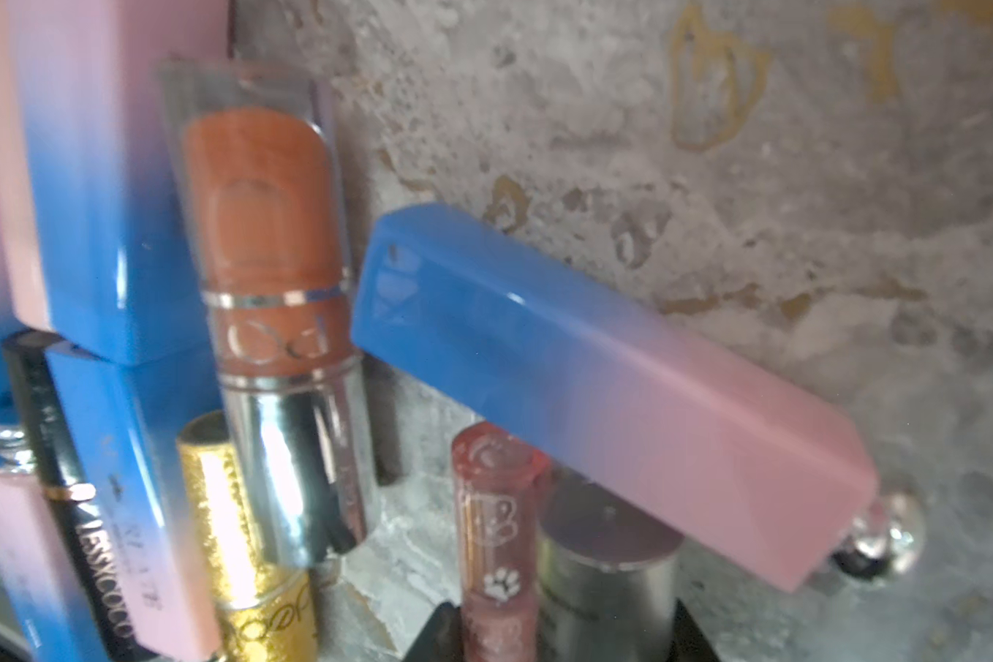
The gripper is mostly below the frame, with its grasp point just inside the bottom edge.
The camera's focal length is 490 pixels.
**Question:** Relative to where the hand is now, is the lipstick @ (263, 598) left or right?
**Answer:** Left!

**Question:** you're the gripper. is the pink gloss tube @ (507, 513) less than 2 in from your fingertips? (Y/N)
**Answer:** Y

